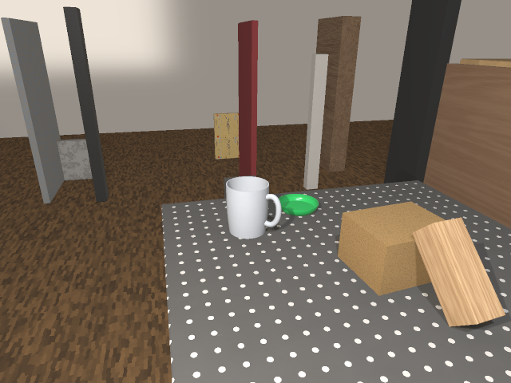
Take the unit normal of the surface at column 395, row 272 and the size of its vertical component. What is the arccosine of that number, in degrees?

90

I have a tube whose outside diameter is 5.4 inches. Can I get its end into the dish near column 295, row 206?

No

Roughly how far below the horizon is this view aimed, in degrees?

22

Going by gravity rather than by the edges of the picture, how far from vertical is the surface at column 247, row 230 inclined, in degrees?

6

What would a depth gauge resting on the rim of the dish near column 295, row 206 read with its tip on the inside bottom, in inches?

0.5

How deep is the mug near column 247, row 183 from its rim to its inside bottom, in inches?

3.4

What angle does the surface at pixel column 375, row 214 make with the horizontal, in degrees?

0

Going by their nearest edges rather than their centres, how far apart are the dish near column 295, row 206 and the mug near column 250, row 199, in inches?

2.4

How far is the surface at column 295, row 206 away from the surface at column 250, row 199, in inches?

7.3

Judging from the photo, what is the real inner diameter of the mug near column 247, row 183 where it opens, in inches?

2.9

